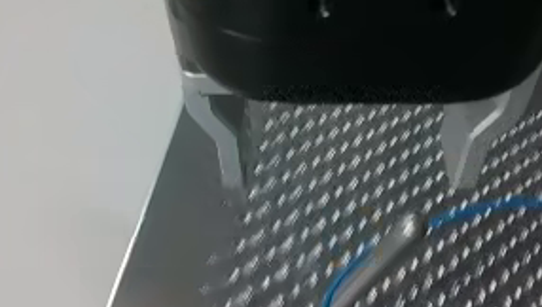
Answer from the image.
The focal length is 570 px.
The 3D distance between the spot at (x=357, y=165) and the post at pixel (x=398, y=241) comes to 0.206 m.
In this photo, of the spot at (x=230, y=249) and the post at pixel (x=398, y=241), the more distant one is the spot at (x=230, y=249).
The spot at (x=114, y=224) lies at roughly 0.360 m from the camera.
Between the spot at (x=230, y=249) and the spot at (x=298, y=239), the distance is 0.047 m.
